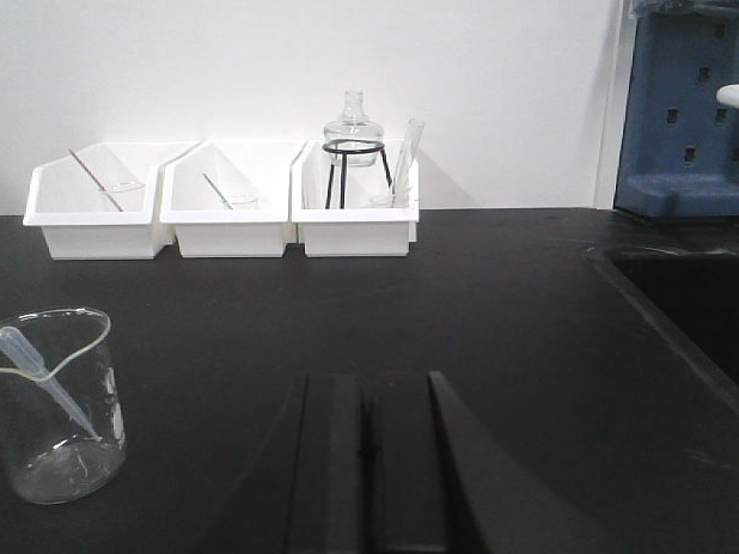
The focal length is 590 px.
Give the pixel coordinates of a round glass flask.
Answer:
(353, 126)

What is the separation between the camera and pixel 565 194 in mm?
912

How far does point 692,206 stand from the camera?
804 millimetres

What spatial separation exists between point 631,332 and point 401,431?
0.500 m

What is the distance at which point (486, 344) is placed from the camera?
51.9 cm

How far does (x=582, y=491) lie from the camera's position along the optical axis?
352 millimetres

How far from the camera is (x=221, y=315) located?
57.8cm

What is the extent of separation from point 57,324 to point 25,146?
0.650 metres

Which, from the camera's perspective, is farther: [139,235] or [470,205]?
[470,205]

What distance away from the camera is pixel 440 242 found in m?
0.774

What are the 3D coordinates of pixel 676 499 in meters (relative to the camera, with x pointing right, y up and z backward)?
(0.175, -0.127, -0.345)

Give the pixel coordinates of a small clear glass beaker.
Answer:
[54,403]

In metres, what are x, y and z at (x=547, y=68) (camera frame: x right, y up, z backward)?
(0.253, 0.297, -0.839)

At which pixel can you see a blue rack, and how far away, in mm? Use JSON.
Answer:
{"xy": [684, 107], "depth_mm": 830}

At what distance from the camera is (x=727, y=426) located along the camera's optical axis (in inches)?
16.01

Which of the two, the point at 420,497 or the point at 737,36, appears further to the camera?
the point at 737,36

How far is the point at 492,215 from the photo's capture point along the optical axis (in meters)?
0.886

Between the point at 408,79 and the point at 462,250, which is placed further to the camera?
the point at 408,79

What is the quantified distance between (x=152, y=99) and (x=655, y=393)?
75.2cm

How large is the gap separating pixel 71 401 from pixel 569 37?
0.778 m
